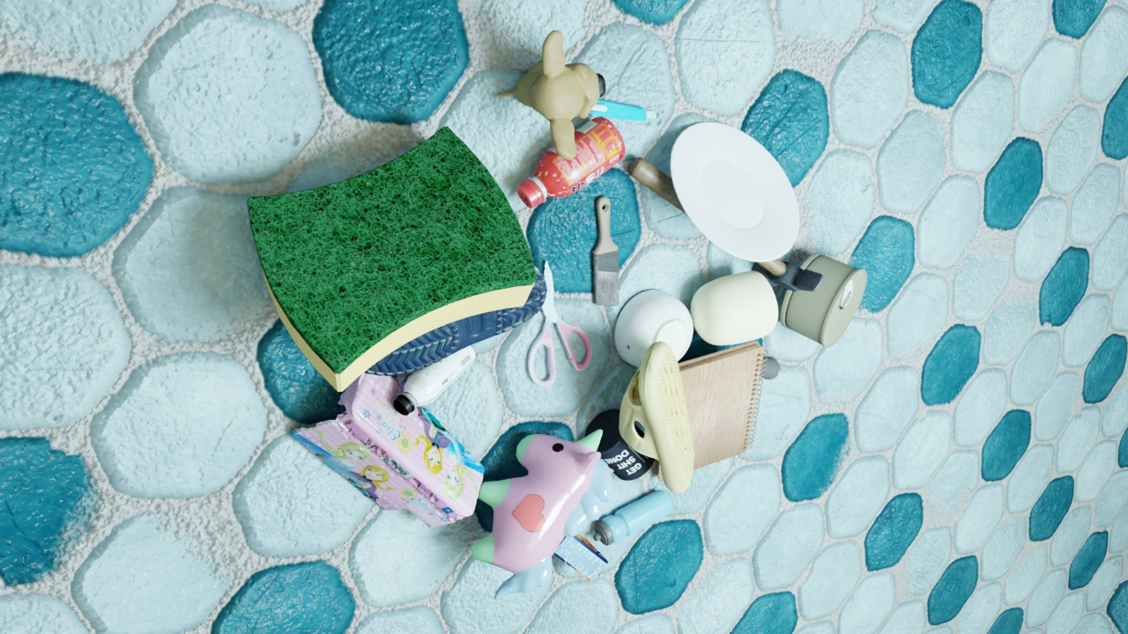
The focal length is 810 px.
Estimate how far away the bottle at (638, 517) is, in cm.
120.6
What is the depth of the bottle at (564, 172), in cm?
96.9
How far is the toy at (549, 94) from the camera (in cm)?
90.4
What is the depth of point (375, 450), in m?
0.938
